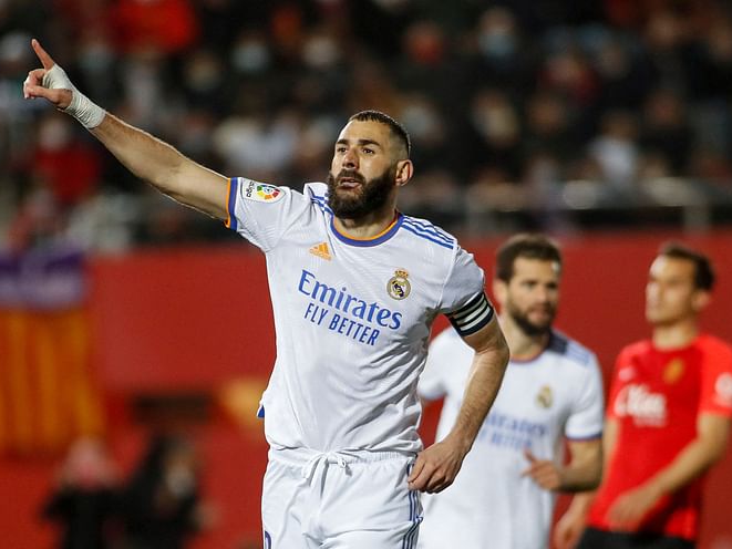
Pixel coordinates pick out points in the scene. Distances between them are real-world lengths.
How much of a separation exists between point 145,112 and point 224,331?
2270 millimetres

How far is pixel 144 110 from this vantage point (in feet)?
93.5

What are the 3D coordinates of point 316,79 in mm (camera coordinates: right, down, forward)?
(-483, -1896, 29170)

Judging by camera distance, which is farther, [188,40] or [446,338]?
[188,40]

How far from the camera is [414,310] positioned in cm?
1109

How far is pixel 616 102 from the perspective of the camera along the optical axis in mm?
29947

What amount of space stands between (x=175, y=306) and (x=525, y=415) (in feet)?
46.9

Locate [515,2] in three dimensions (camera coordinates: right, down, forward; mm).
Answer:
(1592, -2896, 32038)

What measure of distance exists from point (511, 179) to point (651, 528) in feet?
45.3

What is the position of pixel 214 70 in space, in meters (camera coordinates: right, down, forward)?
(-1.49, -2.01, 29.56)

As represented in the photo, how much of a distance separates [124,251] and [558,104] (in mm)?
4745

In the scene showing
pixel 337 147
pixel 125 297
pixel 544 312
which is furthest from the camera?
pixel 125 297

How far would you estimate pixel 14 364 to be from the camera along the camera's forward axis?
27.2 meters

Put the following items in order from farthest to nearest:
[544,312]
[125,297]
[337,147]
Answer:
[125,297] > [544,312] > [337,147]

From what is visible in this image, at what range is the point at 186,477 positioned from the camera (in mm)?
25213

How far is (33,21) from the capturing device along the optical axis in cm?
2933

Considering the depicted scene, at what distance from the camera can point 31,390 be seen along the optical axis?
2725 cm

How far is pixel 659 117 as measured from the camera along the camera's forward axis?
29355 mm

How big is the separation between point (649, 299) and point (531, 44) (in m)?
16.1

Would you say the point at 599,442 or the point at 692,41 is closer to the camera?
the point at 599,442

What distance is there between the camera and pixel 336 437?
1099cm

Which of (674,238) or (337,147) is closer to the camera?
(337,147)

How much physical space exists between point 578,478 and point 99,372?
14459 mm
